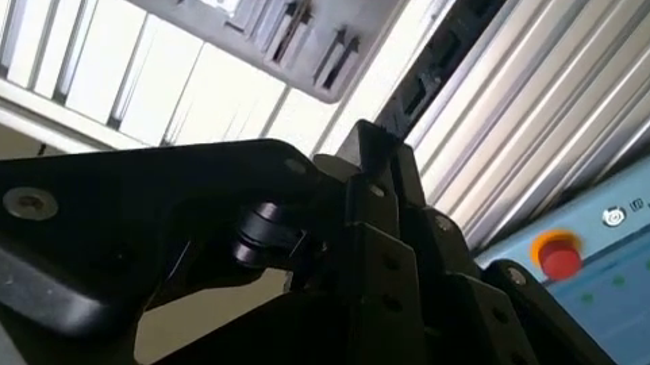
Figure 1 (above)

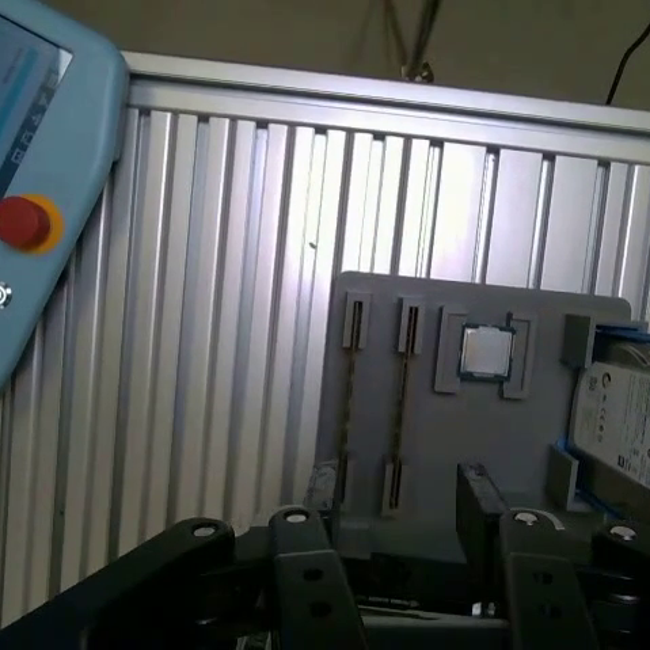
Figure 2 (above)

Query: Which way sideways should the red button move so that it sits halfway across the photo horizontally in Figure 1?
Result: left
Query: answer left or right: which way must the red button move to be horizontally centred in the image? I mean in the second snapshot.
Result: right
